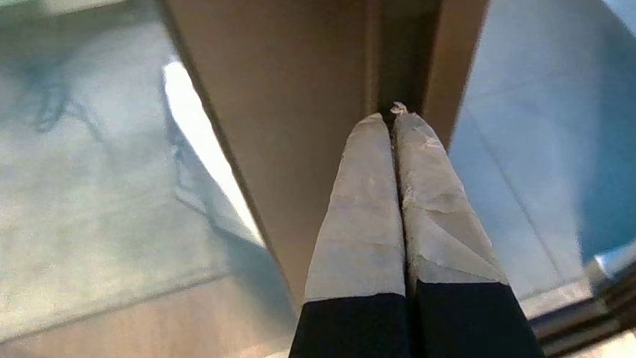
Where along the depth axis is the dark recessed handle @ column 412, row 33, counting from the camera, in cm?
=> It's 13.1cm away.
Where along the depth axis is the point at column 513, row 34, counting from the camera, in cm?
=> It's 157.0cm away.
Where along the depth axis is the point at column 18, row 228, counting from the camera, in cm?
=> It's 132.7cm away.
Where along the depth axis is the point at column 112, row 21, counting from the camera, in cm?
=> It's 167.4cm away.
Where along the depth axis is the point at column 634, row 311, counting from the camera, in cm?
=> It's 102.5cm away.
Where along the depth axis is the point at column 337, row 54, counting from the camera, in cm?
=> It's 12.8cm away.
